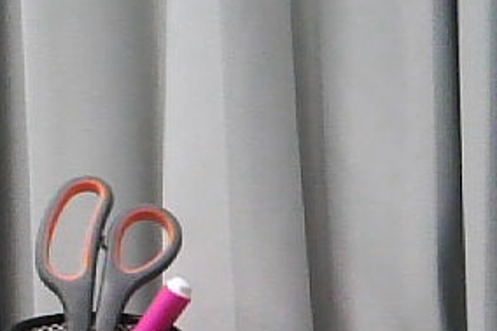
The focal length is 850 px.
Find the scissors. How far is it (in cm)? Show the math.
Pixel: (88, 319)
Edges: (41, 229), (133, 292)
Size in the image = √((133 - 41)² + (292 - 229)²) = 112 px
Real size ≈ 6.2 cm
Depth = focal length · real size / size in the image = 850 · 6.2 / 112 = 47.1 cm
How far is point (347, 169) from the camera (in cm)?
66.3
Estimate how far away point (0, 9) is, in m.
0.72
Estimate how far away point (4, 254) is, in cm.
75.9
